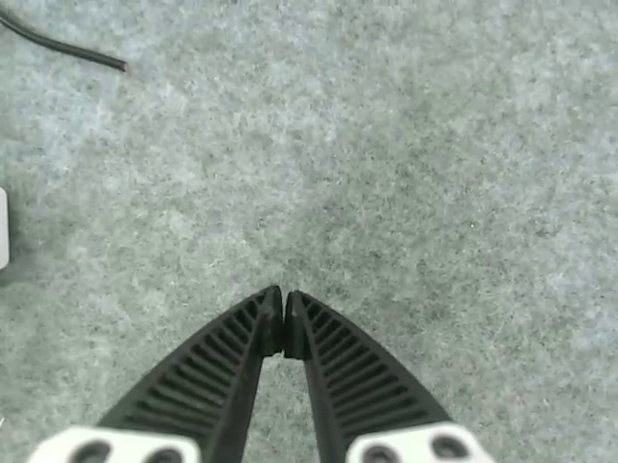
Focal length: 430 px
**Question:** Based on this photo, what's the distance between the spot at x=552, y=319 and the spot at x=519, y=256? (Unit: millimetres)
**Answer:** They're about 28 mm apart.

**Question:** i need the depth for the spot at x=455, y=56
(Unit: millimetres)
**Answer:** It's roughly 179 mm from the lens.

**Question:** How far does the camera sit from the spot at x=254, y=173? (Unit: millimetres)
**Answer:** It's roughly 165 mm from the lens.

**Question:** I'd like to know the distance between the spot at x=230, y=434 and the spot at x=254, y=173. (Unit: millimetres)
**Answer:** Close to 101 mm.

**Question:** Need depth of the spot at x=519, y=256 from the camera. (Unit: millimetres)
**Answer:** It's roughly 173 mm from the lens.

